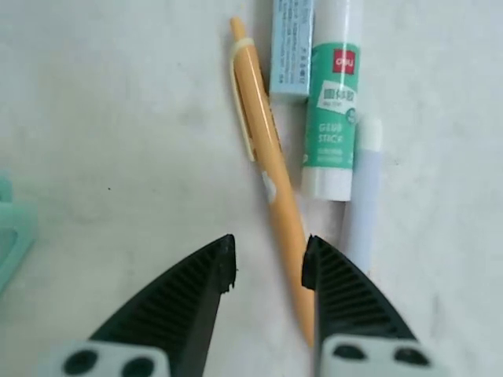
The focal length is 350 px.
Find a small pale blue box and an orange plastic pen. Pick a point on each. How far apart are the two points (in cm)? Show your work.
Small pale blue box: pixel (291, 47), depth ≈ 13.4 cm
Orange plastic pen: pixel (268, 150), depth ≈ 14.2 cm
Gap across the image ≈ 3.9 cm
Depth gap = 14.2 - 13.4 = 0.8 cm
Distance = sqrt(gap across the image^2 + depth gap^2) = sqrt(3.9^2 + 0.8^2) = 4.0 cm
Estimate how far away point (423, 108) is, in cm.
15.0
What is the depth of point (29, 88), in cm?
14.7
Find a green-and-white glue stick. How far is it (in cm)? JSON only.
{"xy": [331, 118], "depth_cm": 13.2}
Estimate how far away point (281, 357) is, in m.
0.153
